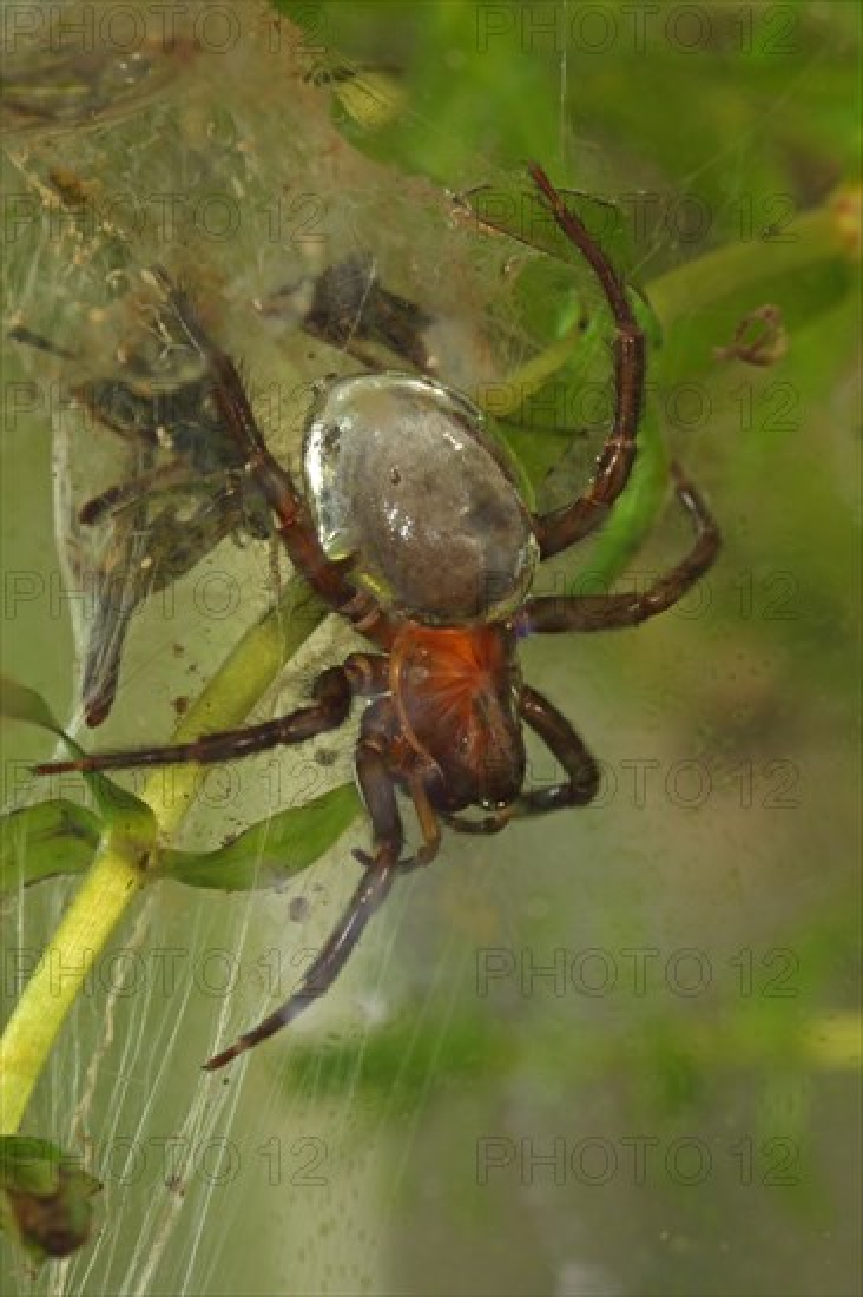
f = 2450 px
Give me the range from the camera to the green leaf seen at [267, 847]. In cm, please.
6.1 centimeters.
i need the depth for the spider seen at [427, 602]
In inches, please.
2.7 inches.
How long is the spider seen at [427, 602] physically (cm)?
2.5 centimeters.
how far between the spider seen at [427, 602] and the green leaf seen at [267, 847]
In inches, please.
0.4 inches.
